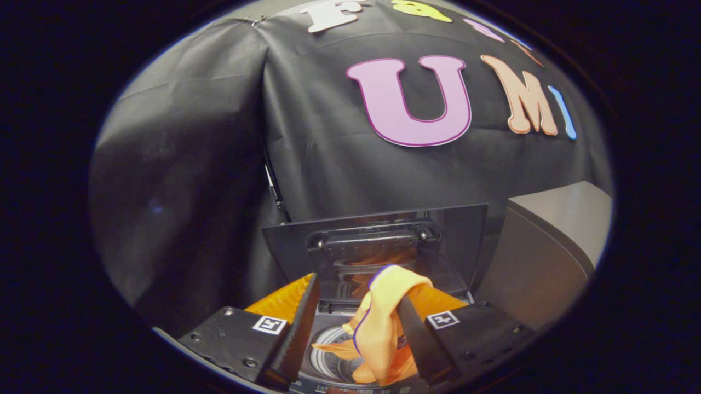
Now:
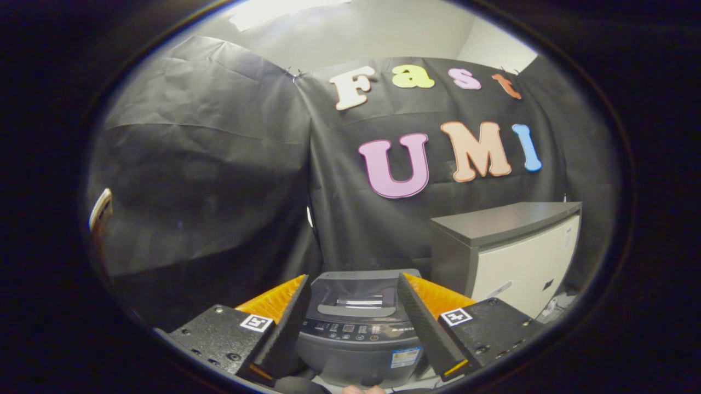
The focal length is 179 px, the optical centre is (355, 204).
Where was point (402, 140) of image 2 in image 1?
[423, 61]
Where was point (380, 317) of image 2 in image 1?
hidden
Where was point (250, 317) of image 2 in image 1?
on the gripper
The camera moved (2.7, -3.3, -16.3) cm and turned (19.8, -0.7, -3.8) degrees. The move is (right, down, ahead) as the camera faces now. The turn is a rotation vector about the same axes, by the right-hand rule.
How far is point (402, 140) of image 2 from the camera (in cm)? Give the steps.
Match in image 1: (423, 61)
Lens distortion: too large to triangulate
Estimated depth ≈ 56.0 cm
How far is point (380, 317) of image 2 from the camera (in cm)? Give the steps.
Match in image 1: hidden, so can't triangulate
Estimated depth ≈ 36.8 cm
